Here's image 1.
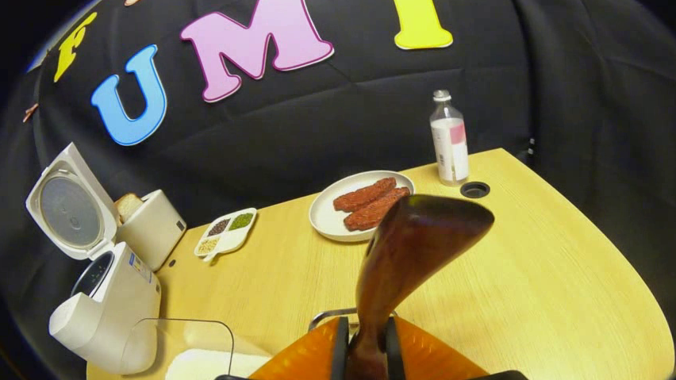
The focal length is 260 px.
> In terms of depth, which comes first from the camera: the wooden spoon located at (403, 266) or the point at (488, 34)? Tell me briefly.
Should be the wooden spoon located at (403, 266).
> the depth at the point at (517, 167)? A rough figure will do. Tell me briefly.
40 cm from the camera.
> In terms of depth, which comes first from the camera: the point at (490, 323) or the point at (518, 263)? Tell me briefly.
The point at (490, 323), it seems.
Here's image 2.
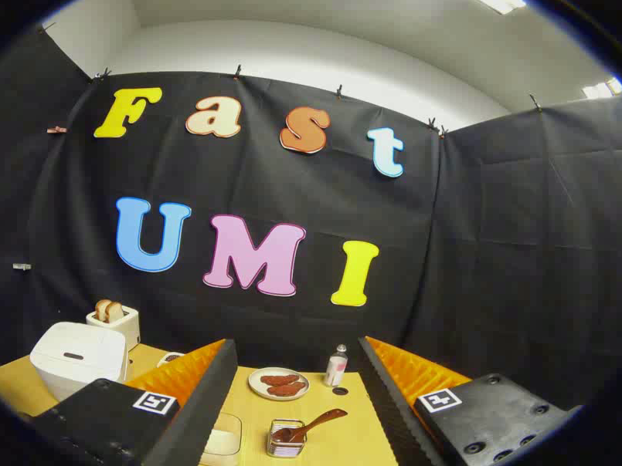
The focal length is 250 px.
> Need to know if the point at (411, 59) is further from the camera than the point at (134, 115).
Yes
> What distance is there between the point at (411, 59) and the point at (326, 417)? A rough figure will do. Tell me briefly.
Approximately 250 cm.
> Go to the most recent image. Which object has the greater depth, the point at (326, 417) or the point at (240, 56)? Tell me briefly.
Looks like the point at (240, 56).
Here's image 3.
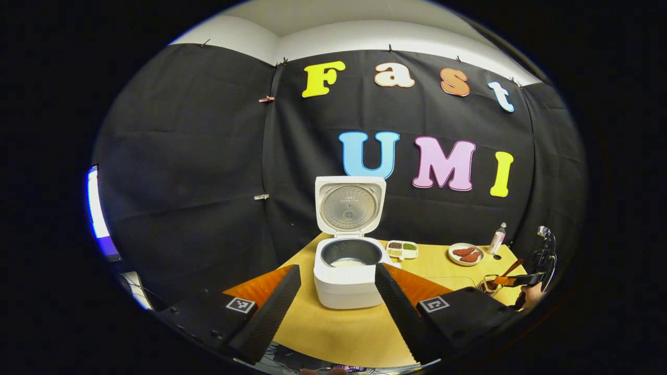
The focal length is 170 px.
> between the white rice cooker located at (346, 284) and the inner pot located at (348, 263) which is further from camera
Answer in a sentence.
The inner pot is deeper.
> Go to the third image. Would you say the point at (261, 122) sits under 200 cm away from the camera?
Yes
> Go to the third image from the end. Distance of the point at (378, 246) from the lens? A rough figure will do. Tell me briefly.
9 cm from the camera.
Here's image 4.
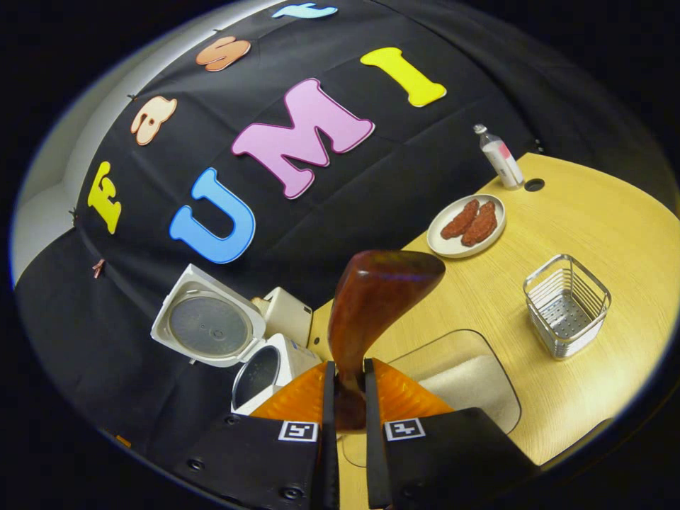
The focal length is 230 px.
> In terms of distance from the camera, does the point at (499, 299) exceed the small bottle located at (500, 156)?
No
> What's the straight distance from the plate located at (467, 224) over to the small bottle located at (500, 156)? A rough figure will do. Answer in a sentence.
My estimate is 20 cm.
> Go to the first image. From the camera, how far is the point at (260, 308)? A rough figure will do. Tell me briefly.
33 cm.
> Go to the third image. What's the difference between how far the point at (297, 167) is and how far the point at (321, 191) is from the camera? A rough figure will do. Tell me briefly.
Close to 44 cm.
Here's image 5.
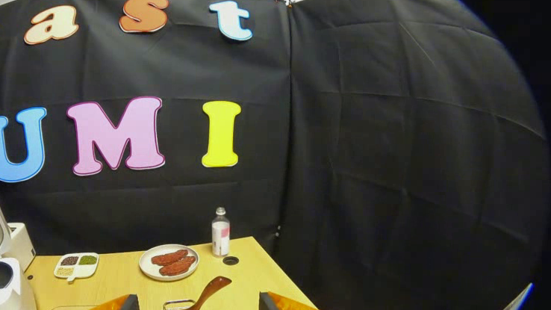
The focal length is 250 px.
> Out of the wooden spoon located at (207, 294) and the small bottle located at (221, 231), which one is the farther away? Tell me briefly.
The small bottle, I'd say.
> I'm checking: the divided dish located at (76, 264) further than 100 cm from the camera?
No
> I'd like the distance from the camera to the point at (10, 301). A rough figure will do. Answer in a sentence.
The camera is 14 cm from the point at (10, 301).
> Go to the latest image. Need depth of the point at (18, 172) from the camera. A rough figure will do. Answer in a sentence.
Its depth is about 50 cm.
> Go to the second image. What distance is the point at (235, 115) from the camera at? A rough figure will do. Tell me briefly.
Close to 94 cm.
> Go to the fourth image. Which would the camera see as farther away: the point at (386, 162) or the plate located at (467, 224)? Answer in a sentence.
The farther one is the point at (386, 162).
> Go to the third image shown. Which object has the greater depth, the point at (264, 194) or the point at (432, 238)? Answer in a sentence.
The point at (264, 194), it's more distant.
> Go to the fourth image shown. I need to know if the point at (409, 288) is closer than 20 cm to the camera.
Yes
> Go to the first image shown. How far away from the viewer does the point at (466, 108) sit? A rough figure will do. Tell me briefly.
Maybe 59 cm.
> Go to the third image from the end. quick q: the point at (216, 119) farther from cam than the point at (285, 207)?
No
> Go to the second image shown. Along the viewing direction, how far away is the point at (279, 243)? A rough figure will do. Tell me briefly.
95 cm from the camera.
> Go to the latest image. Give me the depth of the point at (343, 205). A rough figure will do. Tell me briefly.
Close to 95 cm.
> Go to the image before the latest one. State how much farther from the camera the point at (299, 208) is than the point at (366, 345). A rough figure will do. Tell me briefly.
Looks like 60 cm.
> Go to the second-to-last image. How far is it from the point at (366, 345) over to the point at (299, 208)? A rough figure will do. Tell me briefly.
Around 66 cm, point to point.
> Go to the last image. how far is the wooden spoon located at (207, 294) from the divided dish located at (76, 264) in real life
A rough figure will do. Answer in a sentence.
That's roughly 56 cm.
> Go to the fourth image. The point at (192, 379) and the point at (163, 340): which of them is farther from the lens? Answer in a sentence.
The point at (192, 379), it's more distant.
